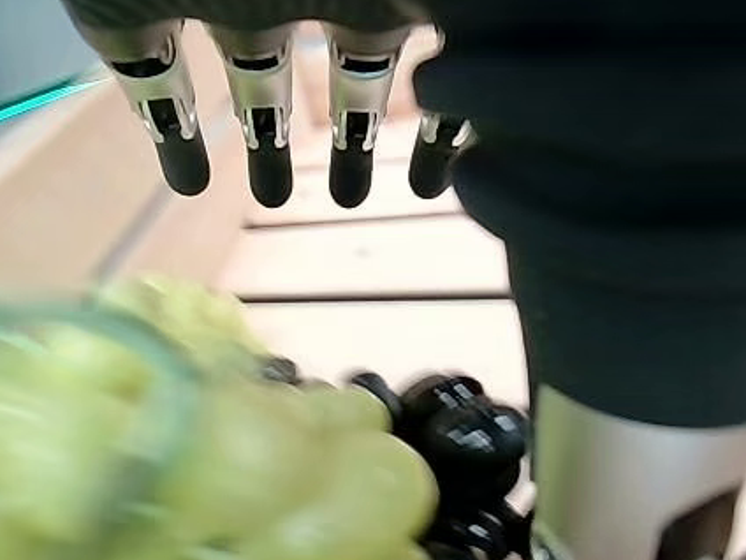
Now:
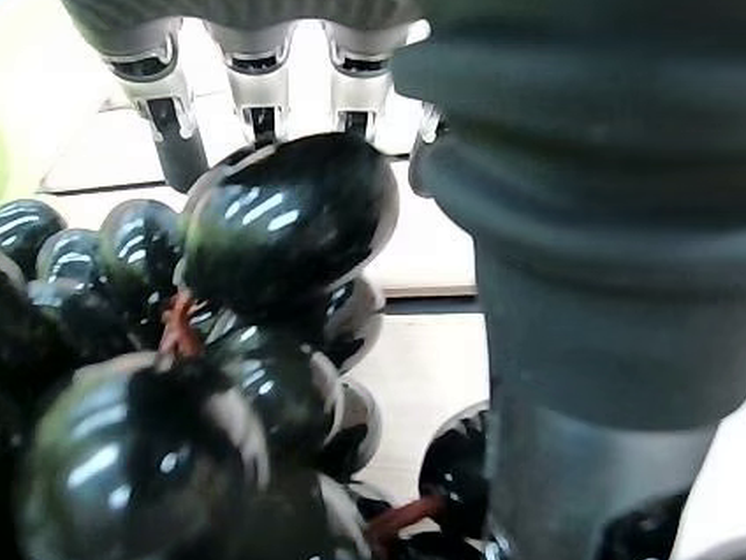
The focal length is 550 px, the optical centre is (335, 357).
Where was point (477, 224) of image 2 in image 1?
on the gripper
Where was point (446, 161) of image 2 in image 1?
on the gripper
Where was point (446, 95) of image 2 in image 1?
on the gripper
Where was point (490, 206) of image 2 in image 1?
on the gripper
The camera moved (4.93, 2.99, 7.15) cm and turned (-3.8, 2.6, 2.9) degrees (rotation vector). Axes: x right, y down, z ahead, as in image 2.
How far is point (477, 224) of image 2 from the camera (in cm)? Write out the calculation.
In image 1: it moves with the camera, so can't triangulate
Depth ~ 6.3 cm
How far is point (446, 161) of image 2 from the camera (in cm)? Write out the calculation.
In image 1: it moves with the camera, so can't triangulate
Depth ~ 6.5 cm
